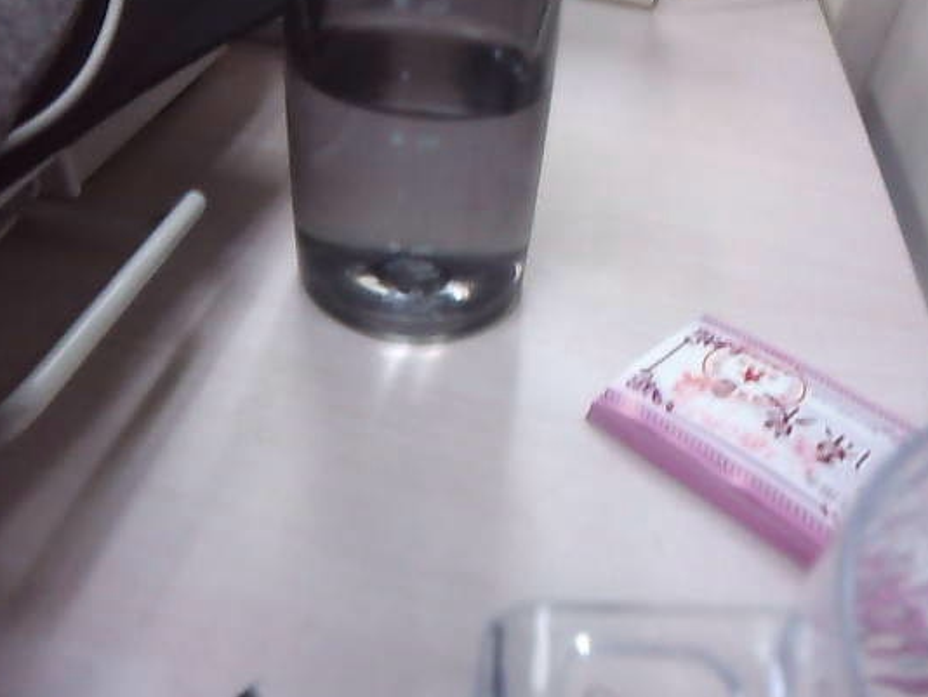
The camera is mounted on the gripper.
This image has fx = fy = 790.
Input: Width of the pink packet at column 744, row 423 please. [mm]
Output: Maybe 65 mm.
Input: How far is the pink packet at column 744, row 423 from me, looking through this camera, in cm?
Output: 21.0 cm or so.
